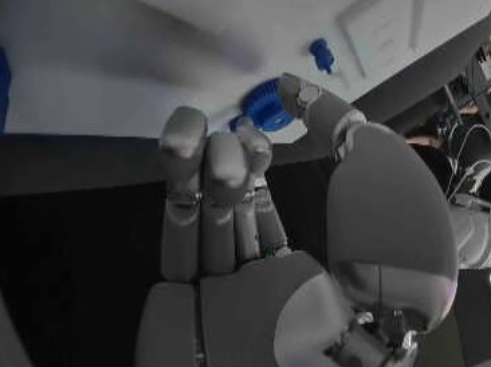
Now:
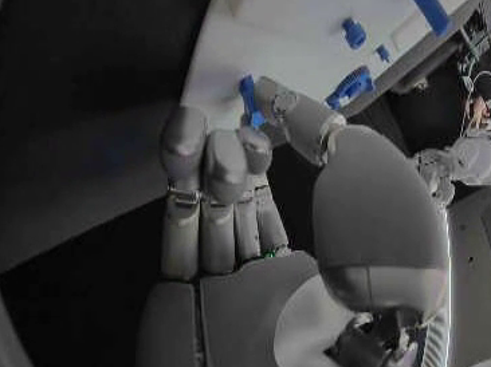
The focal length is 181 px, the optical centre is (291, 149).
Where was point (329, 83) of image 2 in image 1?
[216, 92]
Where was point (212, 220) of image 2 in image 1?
moved
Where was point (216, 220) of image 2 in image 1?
moved
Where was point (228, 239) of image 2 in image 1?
moved
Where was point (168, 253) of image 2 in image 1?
on the gripper
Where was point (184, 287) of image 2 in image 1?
on the gripper
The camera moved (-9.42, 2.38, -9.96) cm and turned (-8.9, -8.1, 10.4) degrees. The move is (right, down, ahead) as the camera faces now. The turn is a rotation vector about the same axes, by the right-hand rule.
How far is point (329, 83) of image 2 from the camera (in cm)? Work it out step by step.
In image 1: (216, 92)
Lens distortion: too large to triangulate
Estimated depth ≈ 22.6 cm
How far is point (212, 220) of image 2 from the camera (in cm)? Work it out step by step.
In image 1: it moved, so can't triangulate
Estimated depth ≈ 8.3 cm
